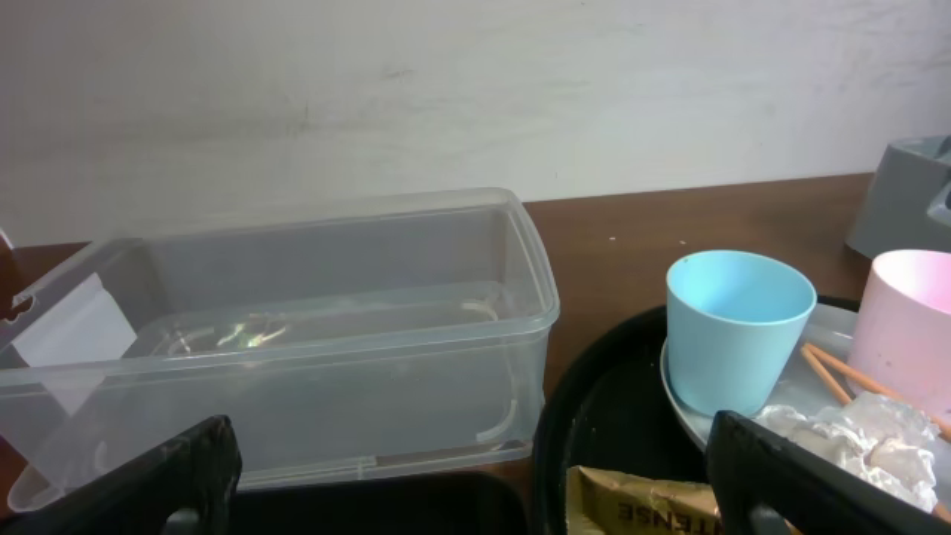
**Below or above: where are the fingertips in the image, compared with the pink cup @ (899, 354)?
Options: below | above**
below

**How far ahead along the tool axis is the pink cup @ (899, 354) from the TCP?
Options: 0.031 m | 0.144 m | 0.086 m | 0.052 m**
0.144 m

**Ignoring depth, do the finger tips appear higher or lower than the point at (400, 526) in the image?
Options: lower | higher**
higher

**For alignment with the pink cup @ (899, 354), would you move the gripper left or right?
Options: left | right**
right

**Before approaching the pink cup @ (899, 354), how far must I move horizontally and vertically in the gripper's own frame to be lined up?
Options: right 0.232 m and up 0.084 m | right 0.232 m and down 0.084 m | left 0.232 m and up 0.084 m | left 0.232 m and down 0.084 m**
right 0.232 m and down 0.084 m

